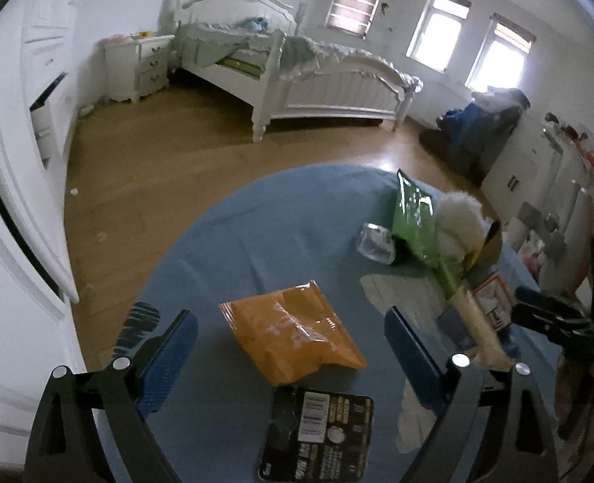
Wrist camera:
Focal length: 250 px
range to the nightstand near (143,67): 1.396 m
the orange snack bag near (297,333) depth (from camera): 0.124 m
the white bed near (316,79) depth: 1.308 m
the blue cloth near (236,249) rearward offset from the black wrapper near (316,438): 0.069 m
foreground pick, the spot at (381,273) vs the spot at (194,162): the spot at (381,273)
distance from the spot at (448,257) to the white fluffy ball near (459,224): 0.048 m
